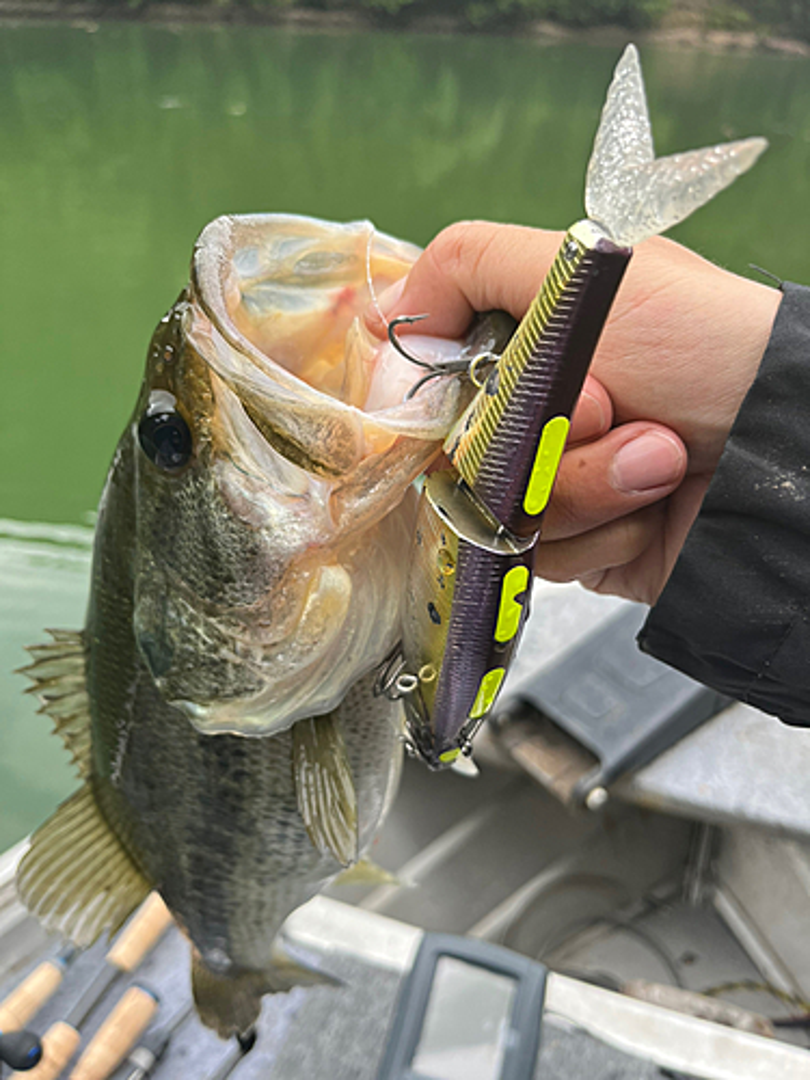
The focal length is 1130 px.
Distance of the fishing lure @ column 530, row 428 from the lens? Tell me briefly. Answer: Roughly 0.264 m.
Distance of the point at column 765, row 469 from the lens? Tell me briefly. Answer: Roughly 0.323 m.
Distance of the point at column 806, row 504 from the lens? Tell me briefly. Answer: Roughly 0.323 m.
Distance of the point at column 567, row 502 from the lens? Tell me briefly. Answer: Roughly 0.351 m.
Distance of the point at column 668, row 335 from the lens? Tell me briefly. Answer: Roughly 0.321 m.
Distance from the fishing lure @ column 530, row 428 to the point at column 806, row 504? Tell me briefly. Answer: Roughly 0.105 m.
